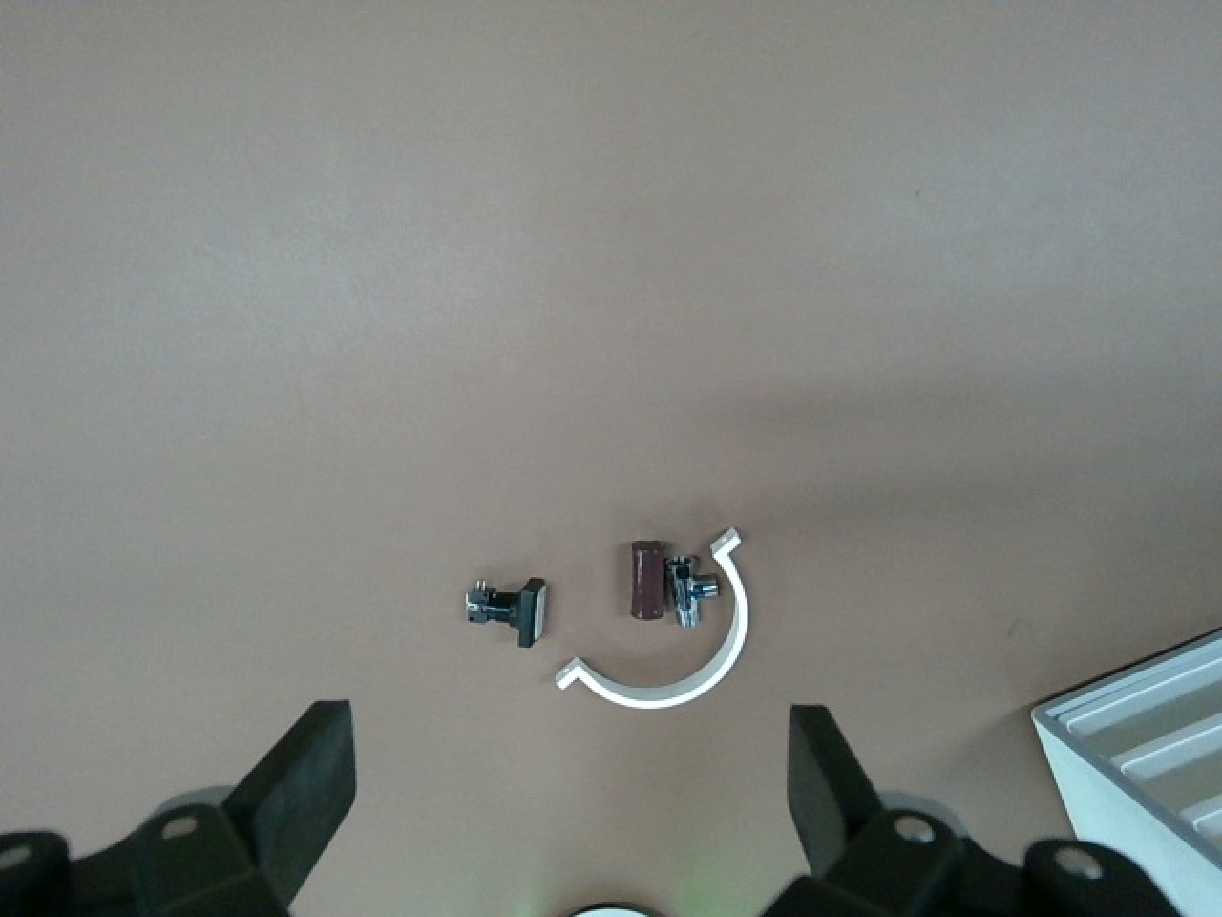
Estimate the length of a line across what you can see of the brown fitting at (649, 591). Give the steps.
Real size ≈ 6.5 cm
Endpoints: (649, 541), (649, 619)
Size in pixels = 619 - 541 = 78 px
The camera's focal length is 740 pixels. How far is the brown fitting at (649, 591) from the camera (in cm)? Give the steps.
Depth = focal length * real size / size in pixels = 740 * 6.5 / 78 = 61.7 cm
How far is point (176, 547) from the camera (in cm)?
61.1
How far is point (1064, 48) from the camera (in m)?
0.56
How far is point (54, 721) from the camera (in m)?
0.64
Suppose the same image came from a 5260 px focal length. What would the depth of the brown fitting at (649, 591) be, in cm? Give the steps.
Depth = focal length * real size / size in pixels = 5260 * 6.5 / 78 = 438.3 cm
